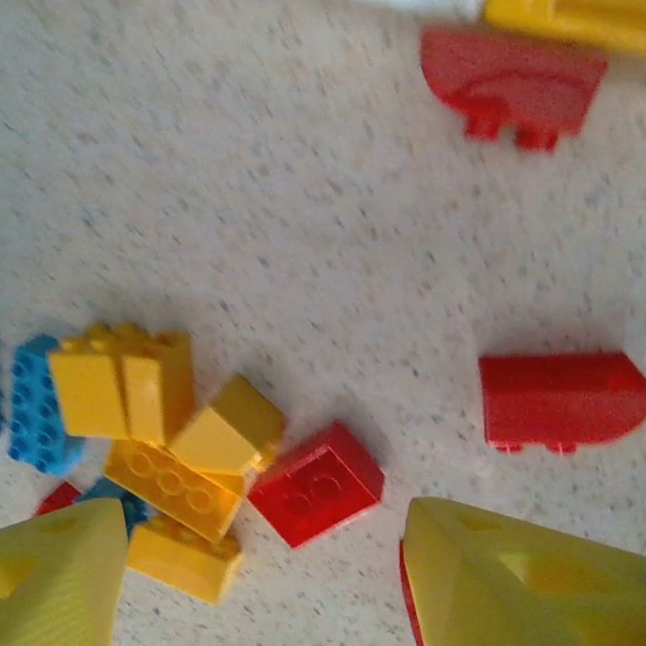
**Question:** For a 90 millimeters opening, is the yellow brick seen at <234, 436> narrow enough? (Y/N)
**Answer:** Y

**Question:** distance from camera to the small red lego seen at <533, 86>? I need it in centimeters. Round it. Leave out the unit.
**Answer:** 14

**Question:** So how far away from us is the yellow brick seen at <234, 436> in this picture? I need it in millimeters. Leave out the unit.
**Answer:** 205

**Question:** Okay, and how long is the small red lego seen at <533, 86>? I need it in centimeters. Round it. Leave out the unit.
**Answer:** 4

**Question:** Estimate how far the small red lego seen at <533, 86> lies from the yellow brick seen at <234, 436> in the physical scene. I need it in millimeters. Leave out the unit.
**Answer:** 150

